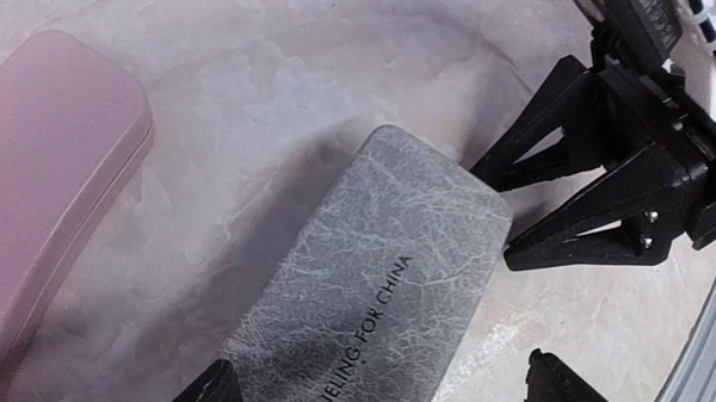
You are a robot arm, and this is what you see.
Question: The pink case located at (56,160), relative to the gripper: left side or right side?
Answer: Left

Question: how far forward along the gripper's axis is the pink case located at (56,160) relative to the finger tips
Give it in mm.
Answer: 40 mm

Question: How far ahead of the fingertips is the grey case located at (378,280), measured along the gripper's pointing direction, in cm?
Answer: 4.2 cm

